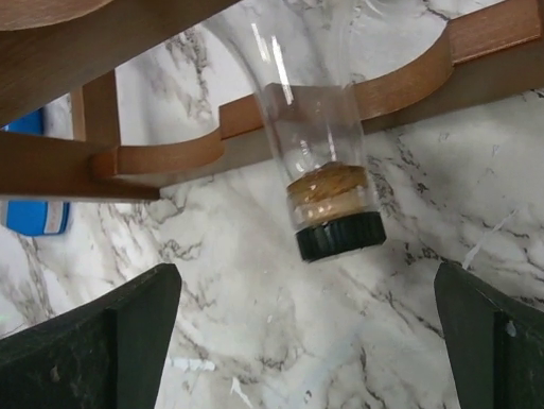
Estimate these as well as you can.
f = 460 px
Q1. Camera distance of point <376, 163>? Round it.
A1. Estimated at 19 centimetres.

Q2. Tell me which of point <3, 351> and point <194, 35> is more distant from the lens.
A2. Point <194, 35> sits farther back.

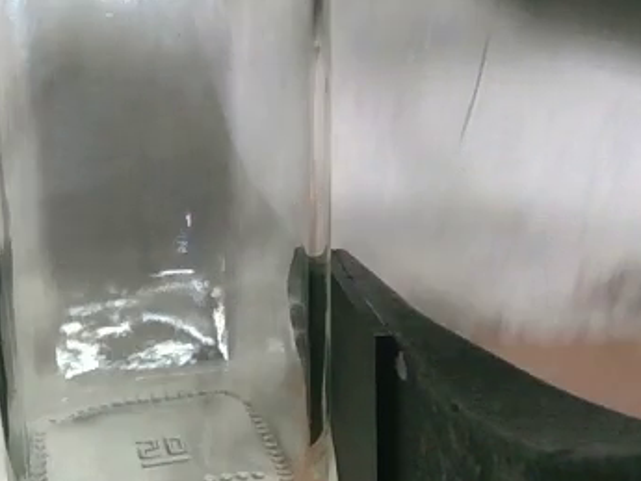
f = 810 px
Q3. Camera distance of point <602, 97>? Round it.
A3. Estimated at 19 centimetres.

